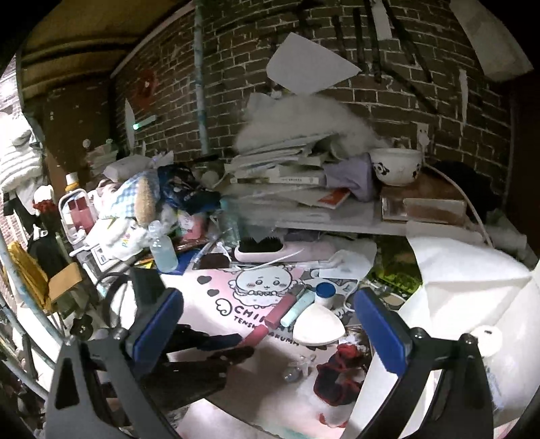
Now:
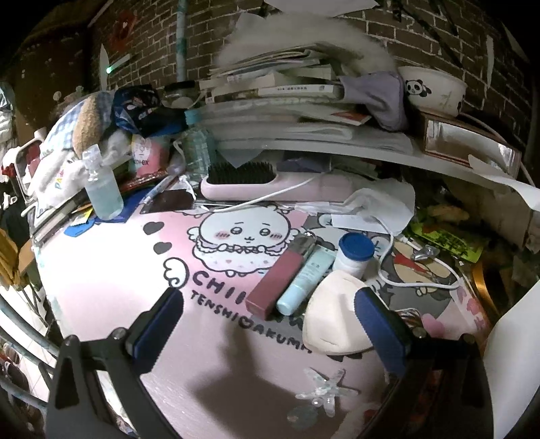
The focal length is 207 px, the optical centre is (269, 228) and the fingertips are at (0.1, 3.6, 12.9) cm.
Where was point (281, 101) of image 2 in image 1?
[285, 189]
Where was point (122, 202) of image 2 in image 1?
[177, 260]
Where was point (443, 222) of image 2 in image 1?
[406, 264]
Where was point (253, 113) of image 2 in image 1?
[267, 199]
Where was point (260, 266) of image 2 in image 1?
[273, 302]
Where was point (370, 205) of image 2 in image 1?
[346, 260]
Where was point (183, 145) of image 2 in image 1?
[217, 220]
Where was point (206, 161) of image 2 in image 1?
[236, 233]
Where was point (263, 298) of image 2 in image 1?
[273, 319]
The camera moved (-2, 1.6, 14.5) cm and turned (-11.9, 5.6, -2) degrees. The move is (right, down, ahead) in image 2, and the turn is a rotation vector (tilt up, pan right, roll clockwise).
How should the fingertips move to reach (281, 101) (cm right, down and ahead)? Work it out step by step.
Match in image 1: (285, 189)
Lens distortion: too large to triangulate
Estimated depth ~ 25.7 cm
Right of the camera ~ 1.8 cm
Down from the camera ~ -18.2 cm
From the fingertips = (right, down, depth) - fingertips = (1.8, -18.2, 25.7) - (0.1, 3.6, 12.9) = (1.7, -21.8, 12.8) cm
Would closing now pinch that exact spot? no
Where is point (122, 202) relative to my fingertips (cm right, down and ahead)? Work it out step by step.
Match in image 1: (177, 260)
Lens distortion: too large to triangulate
Estimated depth ~ 24.5 cm
Right of the camera ~ -21.6 cm
Down from the camera ~ -3.8 cm
From the fingertips = (right, down, depth) - fingertips = (-21.6, -3.8, 24.5) - (0.1, 3.6, 12.9) = (-21.7, -7.4, 11.6) cm
Would closing now pinch that exact spot? no
